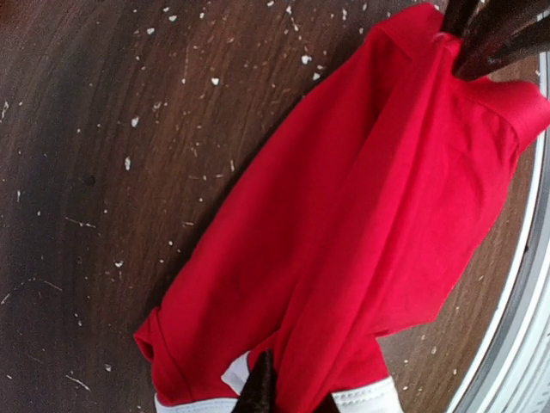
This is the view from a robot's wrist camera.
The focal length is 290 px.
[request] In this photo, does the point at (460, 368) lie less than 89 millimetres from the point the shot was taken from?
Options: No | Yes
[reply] No
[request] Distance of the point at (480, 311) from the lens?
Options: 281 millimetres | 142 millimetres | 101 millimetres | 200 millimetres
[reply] 142 millimetres
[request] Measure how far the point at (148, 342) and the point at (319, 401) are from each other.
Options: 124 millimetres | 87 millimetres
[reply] 87 millimetres
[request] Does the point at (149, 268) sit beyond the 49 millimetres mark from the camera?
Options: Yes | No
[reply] Yes
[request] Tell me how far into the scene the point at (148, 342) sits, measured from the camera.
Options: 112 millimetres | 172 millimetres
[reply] 112 millimetres
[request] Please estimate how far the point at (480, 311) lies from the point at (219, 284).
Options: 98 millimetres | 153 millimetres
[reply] 153 millimetres
